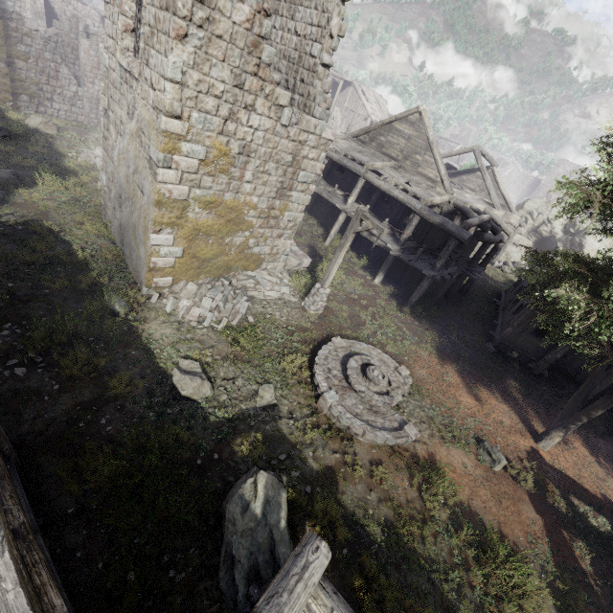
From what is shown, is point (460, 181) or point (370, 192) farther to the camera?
point (460, 181)

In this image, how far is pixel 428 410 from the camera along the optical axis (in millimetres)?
11000

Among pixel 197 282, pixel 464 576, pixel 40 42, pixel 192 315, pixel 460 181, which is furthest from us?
pixel 460 181

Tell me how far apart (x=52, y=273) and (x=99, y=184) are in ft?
16.6

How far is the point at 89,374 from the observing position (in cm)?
783

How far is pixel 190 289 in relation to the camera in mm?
11320

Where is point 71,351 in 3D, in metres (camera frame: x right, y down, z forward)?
(-6.05, 1.17, 7.88)

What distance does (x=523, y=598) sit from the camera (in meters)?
7.06

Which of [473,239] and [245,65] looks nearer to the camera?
[245,65]

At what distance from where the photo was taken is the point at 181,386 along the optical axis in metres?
8.05

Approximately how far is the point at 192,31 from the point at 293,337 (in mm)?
9058

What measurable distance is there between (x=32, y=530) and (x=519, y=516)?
1136 centimetres

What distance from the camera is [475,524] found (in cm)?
811

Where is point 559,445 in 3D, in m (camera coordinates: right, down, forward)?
(9.76, 5.37, 11.81)

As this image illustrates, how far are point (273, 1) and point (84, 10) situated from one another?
1415 inches

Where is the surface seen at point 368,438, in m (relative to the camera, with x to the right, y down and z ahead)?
(1.77, 3.77, 8.77)

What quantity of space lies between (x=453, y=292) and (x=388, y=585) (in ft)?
54.2

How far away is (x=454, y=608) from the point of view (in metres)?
6.39

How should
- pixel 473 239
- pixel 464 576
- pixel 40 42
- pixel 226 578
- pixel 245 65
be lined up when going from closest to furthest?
pixel 226 578
pixel 464 576
pixel 245 65
pixel 473 239
pixel 40 42

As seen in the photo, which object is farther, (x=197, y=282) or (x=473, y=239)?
(x=473, y=239)

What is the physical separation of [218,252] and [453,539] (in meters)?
11.2

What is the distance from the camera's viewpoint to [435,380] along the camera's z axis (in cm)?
1248

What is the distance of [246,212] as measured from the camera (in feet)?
36.8
